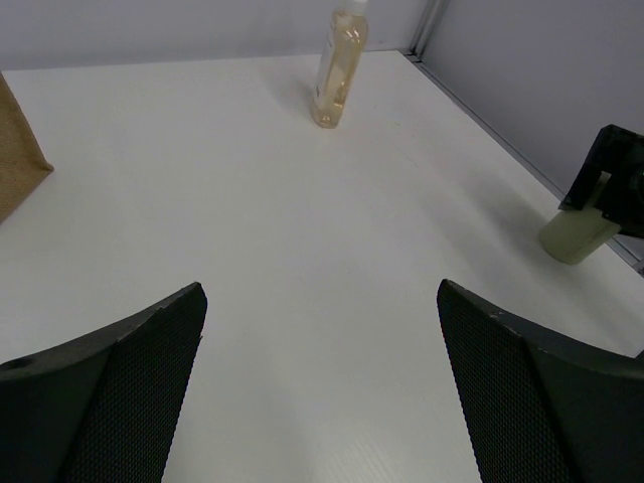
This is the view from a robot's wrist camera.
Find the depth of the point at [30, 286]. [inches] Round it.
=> 14 in
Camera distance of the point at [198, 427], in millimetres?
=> 324 mm
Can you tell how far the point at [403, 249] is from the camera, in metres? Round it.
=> 0.50 m
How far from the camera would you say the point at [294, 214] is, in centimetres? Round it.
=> 49 cm
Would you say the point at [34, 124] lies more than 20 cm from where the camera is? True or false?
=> True
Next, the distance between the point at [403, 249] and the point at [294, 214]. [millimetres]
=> 144 mm
